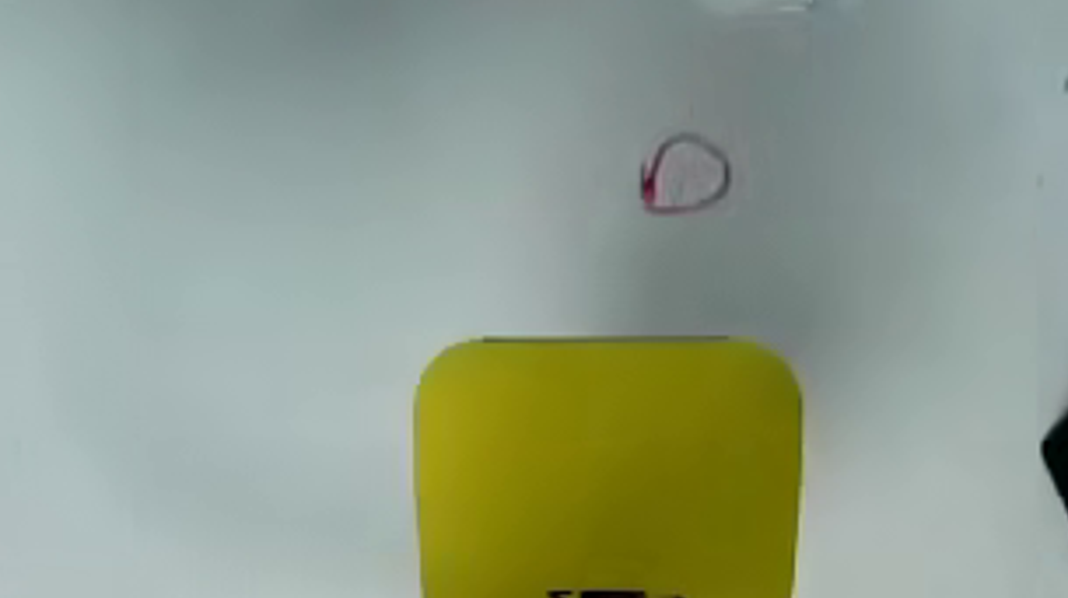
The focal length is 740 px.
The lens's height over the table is 25.8 centimeters.
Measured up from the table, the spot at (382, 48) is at 0.0 centimeters.
